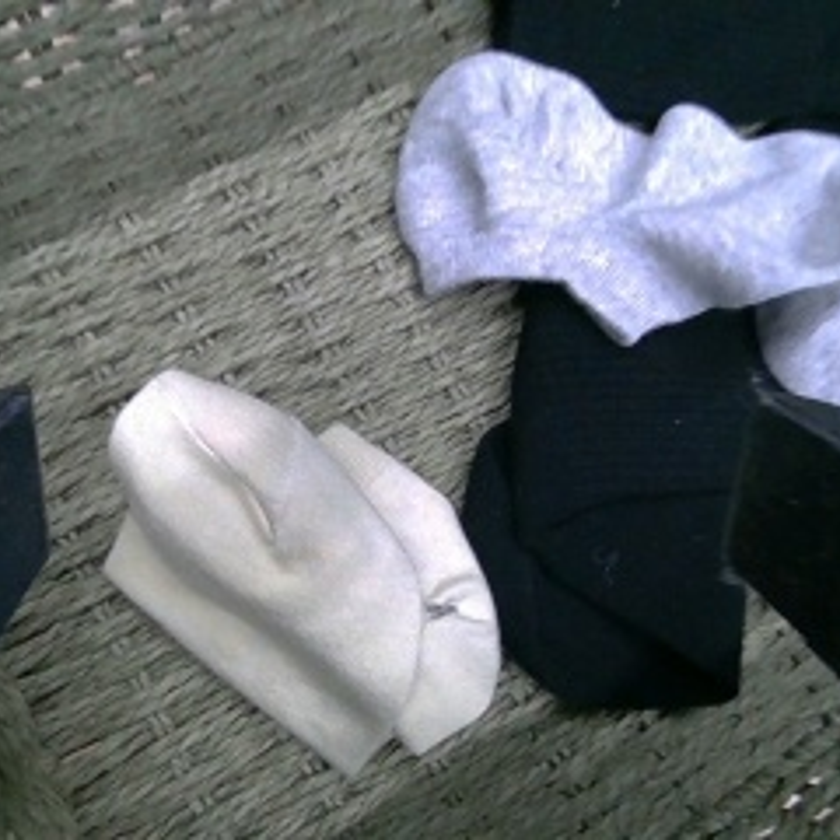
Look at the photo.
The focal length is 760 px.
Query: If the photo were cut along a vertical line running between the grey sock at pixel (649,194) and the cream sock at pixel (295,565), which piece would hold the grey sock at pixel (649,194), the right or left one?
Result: Right
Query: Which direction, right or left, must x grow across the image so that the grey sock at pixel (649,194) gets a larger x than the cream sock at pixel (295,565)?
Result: Right
